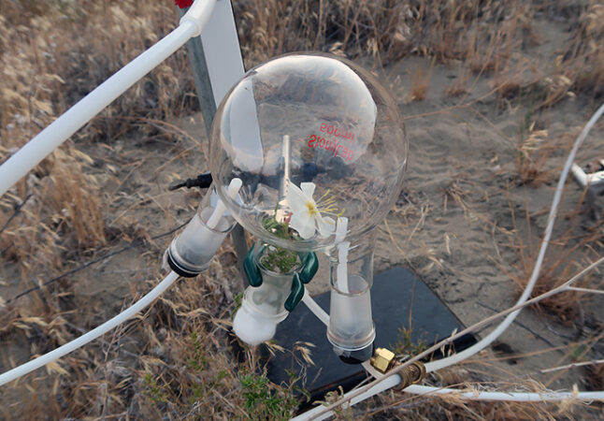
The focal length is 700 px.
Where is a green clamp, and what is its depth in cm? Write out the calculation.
Pixel: (295, 282)
Edge pixels: (243, 269), (310, 280)
Span in pixels = √((310 − 243)² + (280 − 269)²) = 68 px
True span ≈ 3.8 cm
Depth = focal length × true span / span in pixels = 700 × 3.8 / 68 = 39.1 cm
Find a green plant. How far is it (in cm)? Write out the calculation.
Pixel: (278, 253)
Edge pixels: (276, 211), (282, 272)
Span in pixels = √((282 − 276)² + (272 − 211)²) = 61 px
True span ≈ 3.5 cm
Depth = focal length × true span / span in pixels = 700 × 3.5 / 61 = 40.2 cm
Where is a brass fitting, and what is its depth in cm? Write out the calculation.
Pixel: (405, 373)
Edge pixels: (373, 355), (423, 379)
Span in pixels = √((423 − 373)² + (379 − 355)²) = 55 px
True span ≈ 3.3 cm
Depth = focal length × true span / span in pixels = 700 × 3.3 / 55 = 42.0 cm
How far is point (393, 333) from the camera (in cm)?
57.2
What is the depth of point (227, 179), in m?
0.37
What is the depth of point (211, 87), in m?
0.41
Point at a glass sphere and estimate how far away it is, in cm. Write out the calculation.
Pixel: (308, 151)
Edge pixels: (210, 156), (407, 145)
Span in pixels = √((407 − 210)² + (156 − 145)²) = 197 px
True span ≈ 10.1 cm
Depth = focal length × true span / span in pixels = 700 × 10.1 / 197 = 35.9 cm
